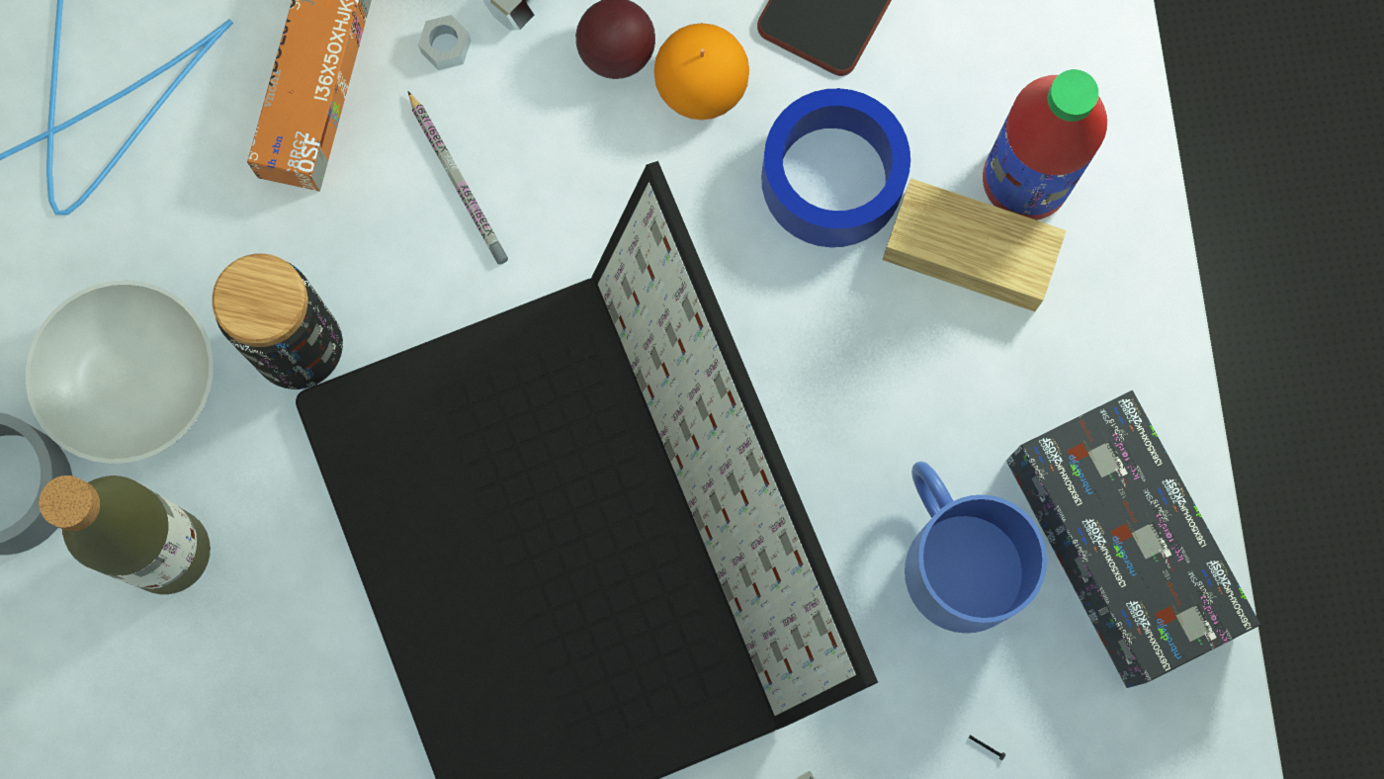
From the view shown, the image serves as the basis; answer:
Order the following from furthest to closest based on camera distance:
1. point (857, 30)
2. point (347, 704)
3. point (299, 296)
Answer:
point (857, 30), point (347, 704), point (299, 296)

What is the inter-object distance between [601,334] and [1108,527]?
1.209 feet

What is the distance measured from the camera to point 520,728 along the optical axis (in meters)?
1.339

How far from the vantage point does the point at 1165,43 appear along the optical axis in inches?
84.83

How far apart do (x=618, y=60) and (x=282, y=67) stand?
0.773 feet

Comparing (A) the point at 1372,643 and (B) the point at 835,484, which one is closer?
(B) the point at 835,484

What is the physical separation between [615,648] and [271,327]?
0.314 metres

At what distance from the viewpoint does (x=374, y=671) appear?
135.8cm

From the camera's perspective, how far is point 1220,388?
6.819 ft

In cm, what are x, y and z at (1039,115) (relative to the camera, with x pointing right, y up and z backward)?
(22.2, 17.6, -128.4)

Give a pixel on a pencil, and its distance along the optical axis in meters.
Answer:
(458,181), 1.420 meters

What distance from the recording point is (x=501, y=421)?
1381mm

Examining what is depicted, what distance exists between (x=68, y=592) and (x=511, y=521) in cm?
30.6

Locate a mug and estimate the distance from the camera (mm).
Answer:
[972,558], 1372 mm

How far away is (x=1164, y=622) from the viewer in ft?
4.283

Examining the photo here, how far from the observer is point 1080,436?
1.330 m

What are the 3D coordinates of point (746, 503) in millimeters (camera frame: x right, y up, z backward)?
(34, -71, -1241)

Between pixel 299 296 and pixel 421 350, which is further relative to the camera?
pixel 421 350

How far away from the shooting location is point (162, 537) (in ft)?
4.102
